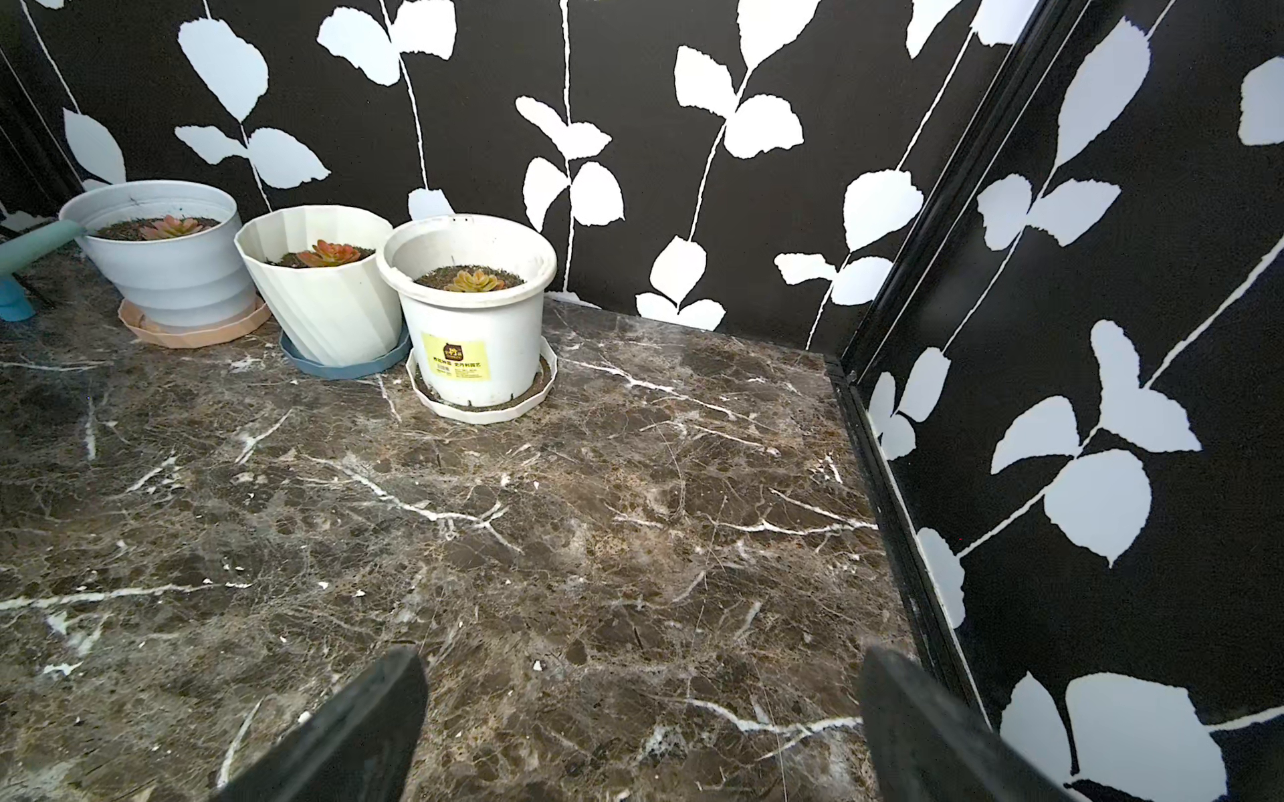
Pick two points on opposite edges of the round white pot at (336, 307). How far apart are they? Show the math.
Actual size ≈ 16.9 cm
Edges: (310, 206), (327, 366)
Size in pixels = √((327 − 310)² + (366 − 206)²) = 161 px
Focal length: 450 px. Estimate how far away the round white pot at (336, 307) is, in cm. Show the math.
Distance = focal length × actual size ÷ size in pixels = 450 × 16.9 ÷ 161 = 47.2 cm
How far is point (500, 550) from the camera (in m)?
0.39
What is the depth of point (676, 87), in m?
0.53
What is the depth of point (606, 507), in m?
0.44
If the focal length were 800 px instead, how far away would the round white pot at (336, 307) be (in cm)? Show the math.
Distance = focal length × actual size ÷ size in pixels = 800 × 16.9 ÷ 161 = 84.0 cm
